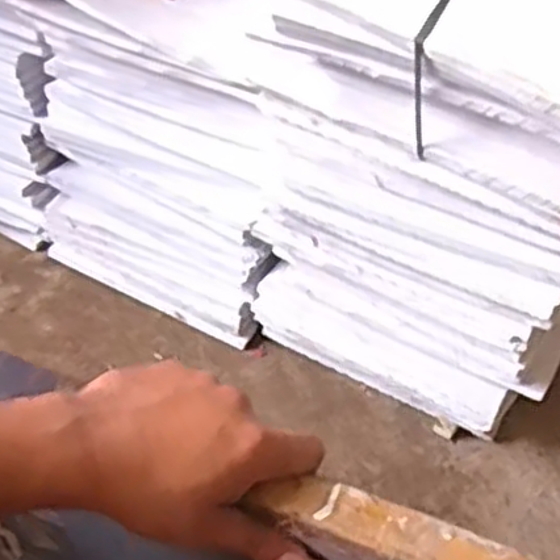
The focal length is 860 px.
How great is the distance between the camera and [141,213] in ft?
3.050

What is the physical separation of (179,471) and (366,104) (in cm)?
36.0

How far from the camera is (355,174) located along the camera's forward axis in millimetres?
718

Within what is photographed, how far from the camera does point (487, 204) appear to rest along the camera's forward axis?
663mm

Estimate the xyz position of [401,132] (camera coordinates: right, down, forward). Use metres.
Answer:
(0.091, -0.111, 0.661)

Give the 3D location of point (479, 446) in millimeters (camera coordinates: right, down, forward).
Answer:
(201, 169, 873)

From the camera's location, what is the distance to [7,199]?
98.4 centimetres

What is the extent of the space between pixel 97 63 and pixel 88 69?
0.062 ft

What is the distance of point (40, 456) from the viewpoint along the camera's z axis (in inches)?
15.47

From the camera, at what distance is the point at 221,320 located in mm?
932

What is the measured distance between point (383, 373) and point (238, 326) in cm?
17.1

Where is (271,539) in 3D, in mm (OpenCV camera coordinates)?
(-5, 136, 442)

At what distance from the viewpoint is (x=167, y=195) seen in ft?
2.909

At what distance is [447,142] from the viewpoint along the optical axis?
0.656 metres

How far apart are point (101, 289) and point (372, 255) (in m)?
0.358

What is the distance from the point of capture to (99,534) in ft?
1.804
